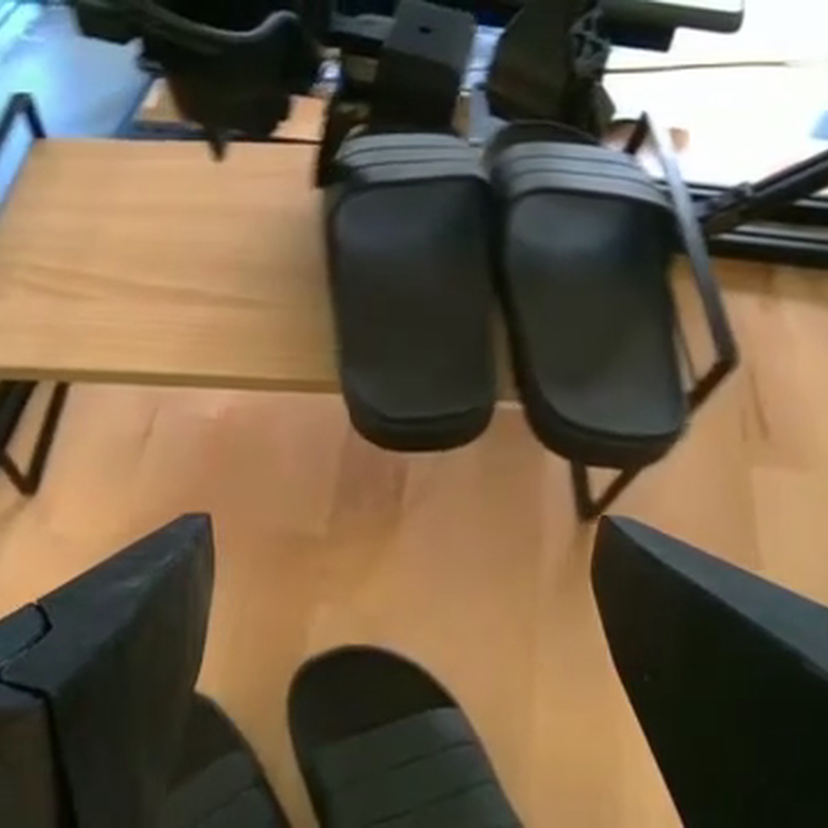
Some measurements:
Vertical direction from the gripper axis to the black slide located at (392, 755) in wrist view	down
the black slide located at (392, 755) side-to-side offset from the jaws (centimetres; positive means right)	+2.6
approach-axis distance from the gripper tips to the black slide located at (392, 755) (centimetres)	19.8
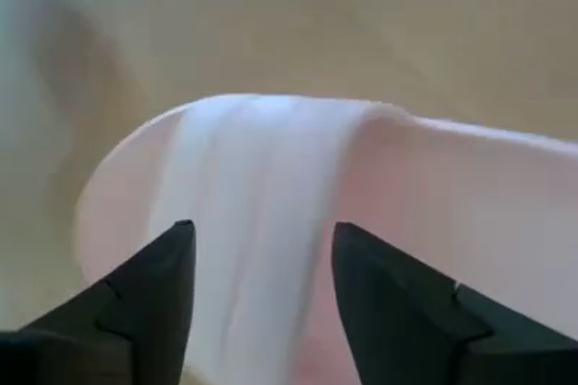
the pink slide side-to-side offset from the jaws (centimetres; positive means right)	+9.1
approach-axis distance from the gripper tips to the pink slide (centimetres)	3.8
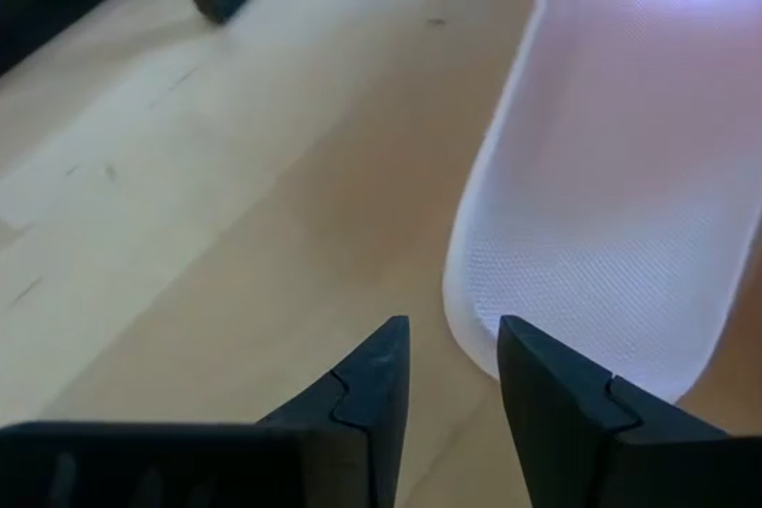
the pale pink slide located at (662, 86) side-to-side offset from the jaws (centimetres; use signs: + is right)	+8.0
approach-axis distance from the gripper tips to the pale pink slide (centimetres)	7.1
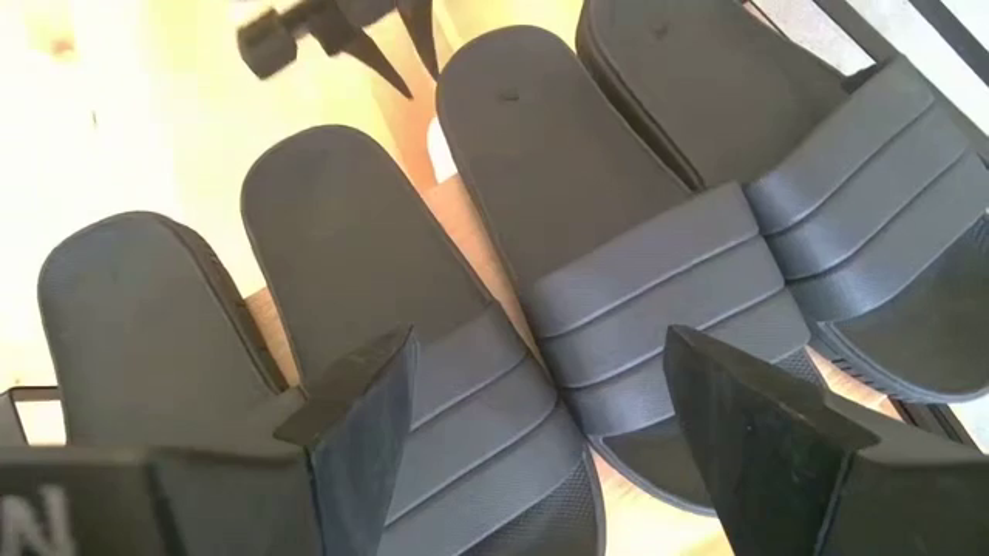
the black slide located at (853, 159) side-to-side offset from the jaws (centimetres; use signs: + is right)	+12.0
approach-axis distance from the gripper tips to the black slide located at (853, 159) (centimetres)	8.8
